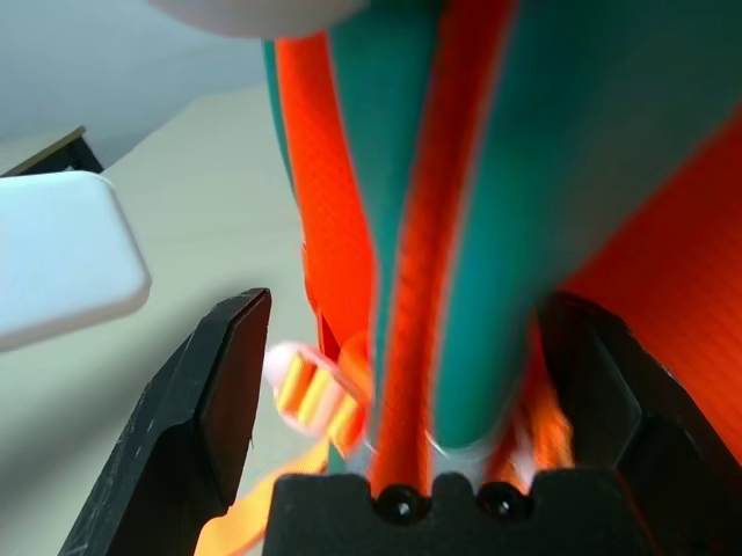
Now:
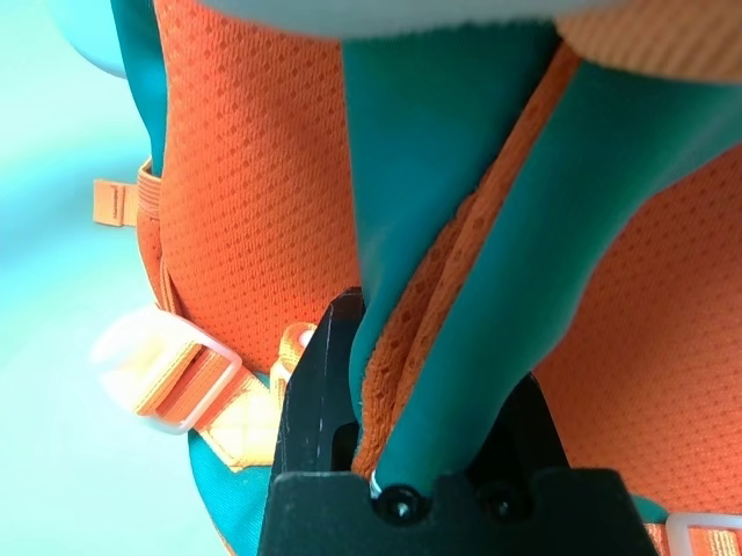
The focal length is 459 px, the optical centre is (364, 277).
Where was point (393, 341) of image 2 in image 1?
moved
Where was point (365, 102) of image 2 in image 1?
moved
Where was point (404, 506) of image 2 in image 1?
on the gripper
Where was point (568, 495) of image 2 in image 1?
on the gripper
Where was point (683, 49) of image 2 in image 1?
out of view
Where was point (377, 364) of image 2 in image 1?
moved
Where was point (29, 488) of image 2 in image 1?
out of view
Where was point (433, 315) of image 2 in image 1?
moved
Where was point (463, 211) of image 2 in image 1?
moved
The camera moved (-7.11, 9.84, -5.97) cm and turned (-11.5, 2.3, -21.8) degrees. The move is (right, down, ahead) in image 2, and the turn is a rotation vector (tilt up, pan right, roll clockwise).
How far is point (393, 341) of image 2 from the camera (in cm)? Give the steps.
In image 1: it moved, so can't triangulate
Depth ~ 7.0 cm
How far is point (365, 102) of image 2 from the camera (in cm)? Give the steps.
In image 1: it moved, so can't triangulate
Depth ~ 6.5 cm
